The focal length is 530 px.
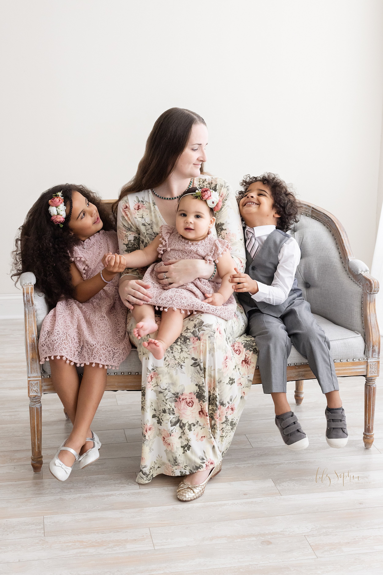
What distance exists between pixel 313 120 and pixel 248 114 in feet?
1.59

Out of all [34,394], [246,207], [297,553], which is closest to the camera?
[297,553]

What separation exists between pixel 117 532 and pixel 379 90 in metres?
3.51

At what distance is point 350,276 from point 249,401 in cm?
81

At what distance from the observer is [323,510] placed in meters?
1.73

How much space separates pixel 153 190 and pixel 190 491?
1.15 m

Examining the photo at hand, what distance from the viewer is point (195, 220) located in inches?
76.6

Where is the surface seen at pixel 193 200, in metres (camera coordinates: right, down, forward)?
(0.01, -0.32, 1.96)

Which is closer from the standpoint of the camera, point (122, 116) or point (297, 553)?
point (297, 553)

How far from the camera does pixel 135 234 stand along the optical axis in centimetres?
216

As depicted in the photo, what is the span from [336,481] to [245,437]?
0.45 metres

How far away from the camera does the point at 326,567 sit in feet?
4.89

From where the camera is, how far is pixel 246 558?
1.53 metres

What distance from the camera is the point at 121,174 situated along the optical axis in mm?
3834

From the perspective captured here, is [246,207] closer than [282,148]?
Yes

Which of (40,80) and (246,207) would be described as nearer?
(246,207)

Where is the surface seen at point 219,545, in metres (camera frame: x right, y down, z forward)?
(0.08, 0.76, 1.57)

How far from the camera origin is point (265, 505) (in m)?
1.76

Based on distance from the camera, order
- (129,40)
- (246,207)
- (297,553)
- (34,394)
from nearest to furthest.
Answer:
(297,553) → (34,394) → (246,207) → (129,40)

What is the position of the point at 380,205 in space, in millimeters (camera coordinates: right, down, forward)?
(1423, -616, 4016)

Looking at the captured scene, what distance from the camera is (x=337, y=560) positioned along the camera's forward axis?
152 cm

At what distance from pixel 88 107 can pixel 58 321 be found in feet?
7.47

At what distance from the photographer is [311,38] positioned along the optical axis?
3.78m
